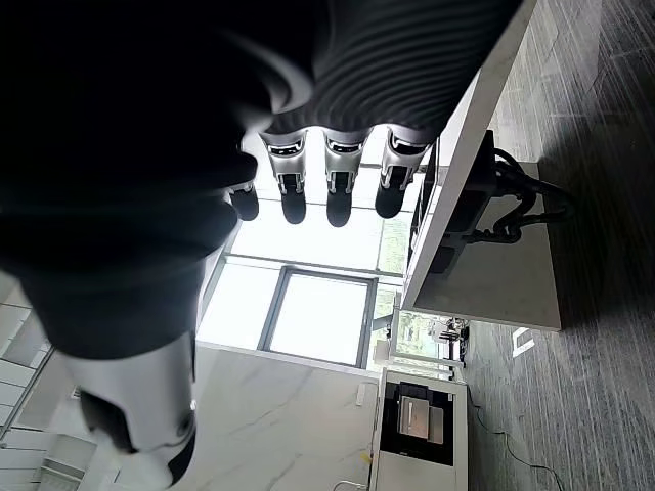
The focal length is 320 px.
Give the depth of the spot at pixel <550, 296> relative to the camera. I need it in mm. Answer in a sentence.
The z-distance from the camera to the spot at pixel <550, 296> is 1294 mm.
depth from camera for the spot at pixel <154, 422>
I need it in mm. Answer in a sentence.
The estimated depth of the spot at pixel <154, 422> from the camera is 115 mm.
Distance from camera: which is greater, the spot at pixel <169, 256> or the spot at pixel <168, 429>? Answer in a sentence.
Of the spot at pixel <169, 256> and the spot at pixel <168, 429>, the one with the larger depth is the spot at pixel <168, 429>.
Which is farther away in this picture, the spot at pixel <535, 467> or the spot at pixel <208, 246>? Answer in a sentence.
In this photo, of the spot at pixel <535, 467> and the spot at pixel <208, 246>, the more distant one is the spot at pixel <535, 467>.
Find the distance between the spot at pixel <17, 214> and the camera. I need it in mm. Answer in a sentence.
The distance between the camera and the spot at pixel <17, 214> comes out to 57 mm.
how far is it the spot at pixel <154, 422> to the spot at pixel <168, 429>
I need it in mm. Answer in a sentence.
A straight line from the spot at pixel <154, 422> to the spot at pixel <168, 429> would be 53 mm long.
